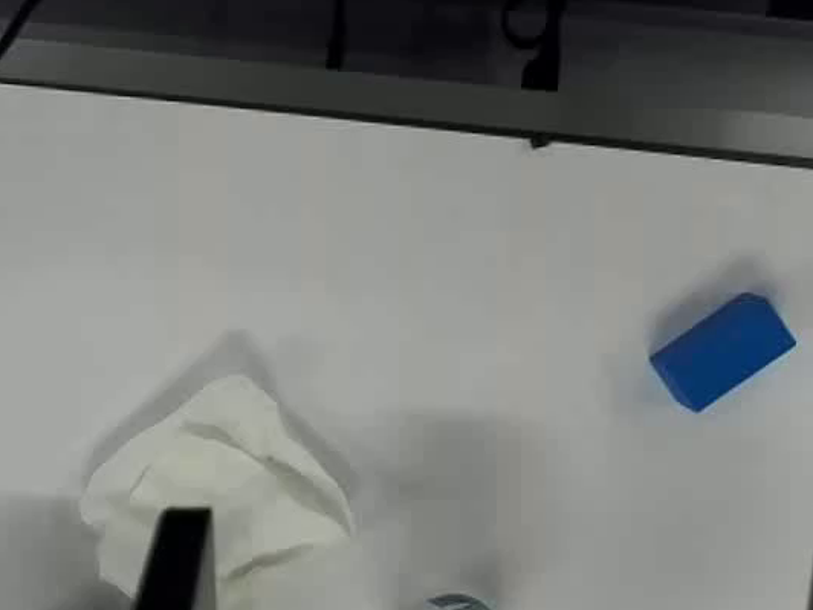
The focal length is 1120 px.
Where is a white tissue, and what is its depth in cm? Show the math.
Location: (216, 460)
Opposite edges: (92, 527), (307, 450)
Size in pixels = sqrt((307 - 92)**2 + (527 - 450)**2) = 228 px
Real size ~ 12.7 cm
Depth = focal length * real size / size in pixels = 1120 * 12.7 / 228 = 62.4 cm
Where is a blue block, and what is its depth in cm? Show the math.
Location: (738, 338)
Opposite edges: (667, 388), (776, 314)
Size in pixels = sqrt((776 - 667)**2 + (388 - 314)**2) = 132 px
Real size ~ 6.4 cm
Depth = focal length * real size / size in pixels = 1120 * 6.4 / 132 = 54.3 cm
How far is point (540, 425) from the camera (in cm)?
60.3
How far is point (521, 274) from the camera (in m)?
0.589
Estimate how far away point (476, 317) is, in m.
0.594
